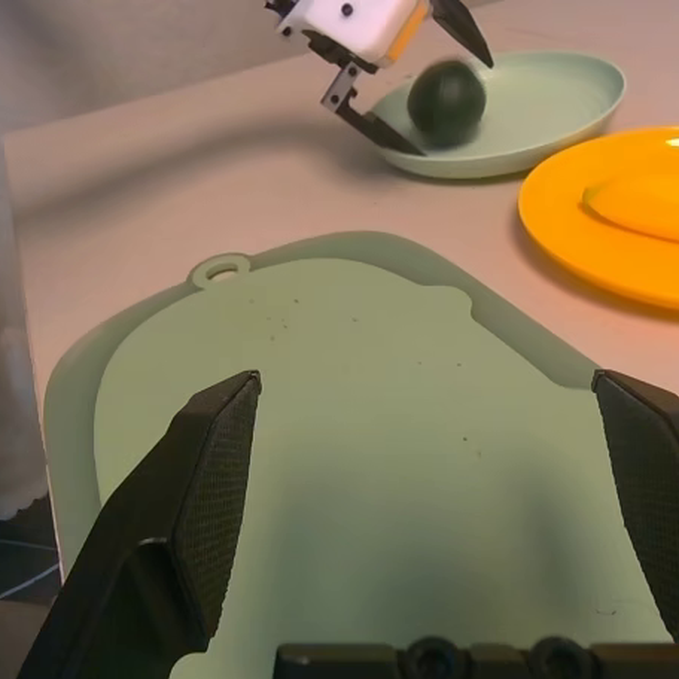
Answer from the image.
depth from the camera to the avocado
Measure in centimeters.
In this image, the depth of the avocado is roughly 41.6 cm.
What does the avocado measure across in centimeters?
The true width of the avocado is 5.6 cm.
